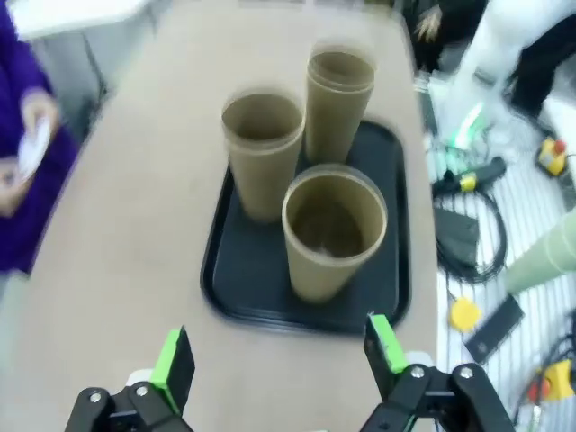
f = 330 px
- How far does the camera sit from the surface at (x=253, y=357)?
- 14.1 inches
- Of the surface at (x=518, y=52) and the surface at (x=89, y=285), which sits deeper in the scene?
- the surface at (x=518, y=52)
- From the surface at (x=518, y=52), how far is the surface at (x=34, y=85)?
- 38.0 inches
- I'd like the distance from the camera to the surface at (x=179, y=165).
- 18.9 inches
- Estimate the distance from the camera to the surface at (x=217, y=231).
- 16.7 inches
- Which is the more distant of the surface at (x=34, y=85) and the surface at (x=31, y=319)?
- the surface at (x=34, y=85)
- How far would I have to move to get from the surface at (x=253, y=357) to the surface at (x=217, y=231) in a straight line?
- 6.6 inches
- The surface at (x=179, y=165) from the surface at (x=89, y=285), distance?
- 8.9 inches
